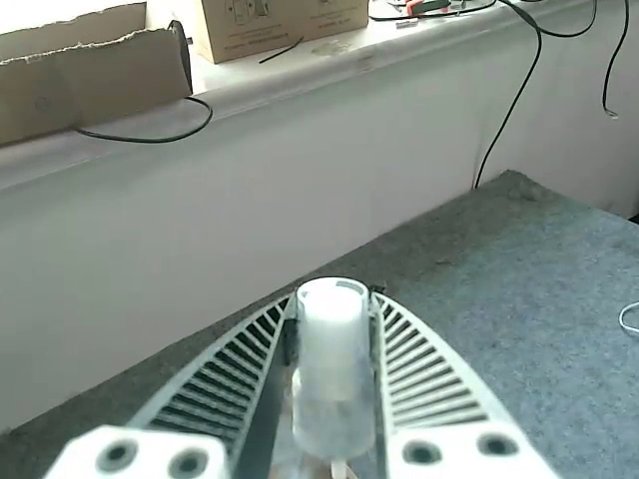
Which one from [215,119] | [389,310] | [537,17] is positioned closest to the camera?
[389,310]

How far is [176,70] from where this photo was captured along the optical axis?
0.324 m

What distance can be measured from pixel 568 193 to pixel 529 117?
0.254 meters

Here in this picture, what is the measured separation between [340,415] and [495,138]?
2.079ft

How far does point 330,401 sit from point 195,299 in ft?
1.302

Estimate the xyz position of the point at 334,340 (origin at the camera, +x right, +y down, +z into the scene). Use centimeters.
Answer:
(0.4, 2.7, 12.2)

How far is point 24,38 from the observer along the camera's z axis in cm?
36.0

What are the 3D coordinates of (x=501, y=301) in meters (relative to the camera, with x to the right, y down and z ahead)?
(0.203, 0.069, 0.503)

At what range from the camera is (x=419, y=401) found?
8.8 cm

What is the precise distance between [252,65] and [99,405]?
14.39 inches

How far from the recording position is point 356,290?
13.4 centimetres

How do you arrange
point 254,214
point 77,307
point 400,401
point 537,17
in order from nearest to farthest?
point 400,401
point 77,307
point 254,214
point 537,17

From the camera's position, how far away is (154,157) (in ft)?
1.320

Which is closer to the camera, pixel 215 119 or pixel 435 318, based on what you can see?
pixel 215 119

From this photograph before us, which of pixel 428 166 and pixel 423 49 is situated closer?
pixel 423 49

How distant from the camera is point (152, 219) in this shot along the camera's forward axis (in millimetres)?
427

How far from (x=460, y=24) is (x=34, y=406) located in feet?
1.969

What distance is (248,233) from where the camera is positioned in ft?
1.631

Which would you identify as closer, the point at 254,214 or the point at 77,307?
the point at 77,307

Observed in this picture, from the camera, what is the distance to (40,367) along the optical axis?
43.0 cm

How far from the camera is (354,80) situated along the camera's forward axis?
0.485m

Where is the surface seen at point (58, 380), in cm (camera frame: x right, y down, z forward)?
(-25.6, 13.9, 44.5)

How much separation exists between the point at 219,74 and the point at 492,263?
38.1 centimetres
